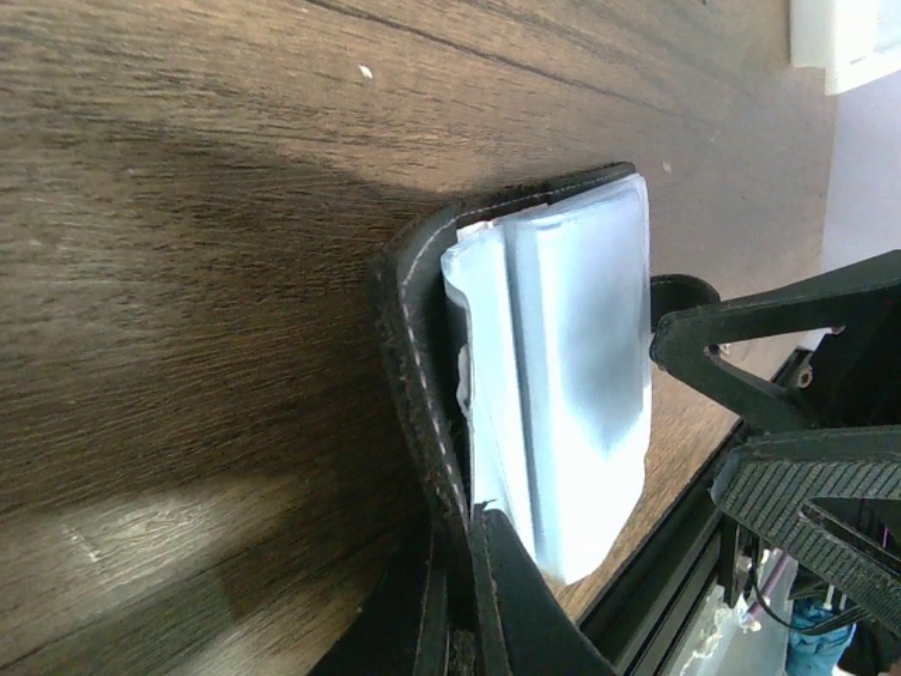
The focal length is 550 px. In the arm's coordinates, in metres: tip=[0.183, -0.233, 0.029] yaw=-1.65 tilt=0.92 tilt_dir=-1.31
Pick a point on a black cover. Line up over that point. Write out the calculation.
Black cover: pixel (423, 409)
Where the gripper would land: (369, 507)
Gap right in the picture ≈ -0.004 m
Gap up in the picture ≈ 0.024 m
Picture right, in the arm's axes = (cos(yaw), sin(yaw)) = (cos(-1.65), sin(-1.65)) = (-0.079, -0.997)
Picture up, in the arm's axes = (-sin(yaw), cos(yaw)) = (0.997, -0.079)
Move = gap right × picture right + gap up × picture up = -0.004 × (-0.079, -0.997) + 0.024 × (0.997, -0.079) = (0.024, 0.002) m
Goal = tip + move = (0.183, -0.233) + (0.024, 0.002) = (0.207, -0.231) m
Length of the move = √(0.024² + 0.002²) = 0.024 m
Lined up before moving (within 0.02 m)? 0.024 ≥ 0.02, so no
